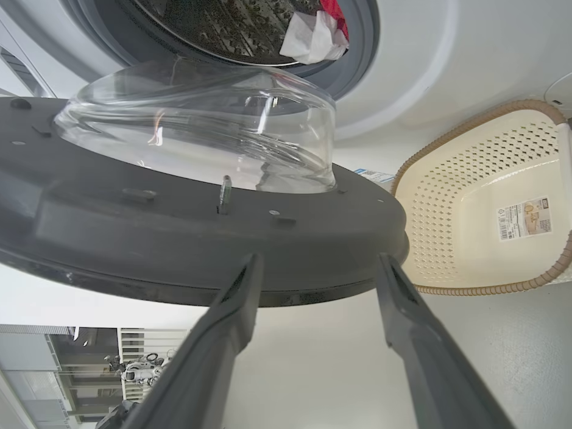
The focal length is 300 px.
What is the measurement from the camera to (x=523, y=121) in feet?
1.199

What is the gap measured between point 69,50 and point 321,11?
0.330 m

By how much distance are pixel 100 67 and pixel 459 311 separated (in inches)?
27.68

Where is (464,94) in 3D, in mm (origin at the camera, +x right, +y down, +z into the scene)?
(218, -148, 362)

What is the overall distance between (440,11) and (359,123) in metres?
0.232

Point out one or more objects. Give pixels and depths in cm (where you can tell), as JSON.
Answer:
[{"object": "basket", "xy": [443, 226], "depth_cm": 56.0}, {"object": "paper label", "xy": [524, 219], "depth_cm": 44.0}, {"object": "door", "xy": [162, 238]}]

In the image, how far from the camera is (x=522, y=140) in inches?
15.90

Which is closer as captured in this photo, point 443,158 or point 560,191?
point 560,191

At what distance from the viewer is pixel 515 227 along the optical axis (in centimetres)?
45.2

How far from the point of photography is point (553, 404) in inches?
14.01

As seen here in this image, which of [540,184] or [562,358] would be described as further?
[540,184]

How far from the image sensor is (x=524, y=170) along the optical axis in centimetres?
45.5

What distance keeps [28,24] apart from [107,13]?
91mm

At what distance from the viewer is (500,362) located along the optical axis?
1.438ft

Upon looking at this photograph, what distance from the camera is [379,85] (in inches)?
15.76

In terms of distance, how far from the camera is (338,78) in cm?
41.0

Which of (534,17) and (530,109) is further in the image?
(530,109)

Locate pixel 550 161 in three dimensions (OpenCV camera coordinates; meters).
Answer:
(0.393, -0.081, 0.418)
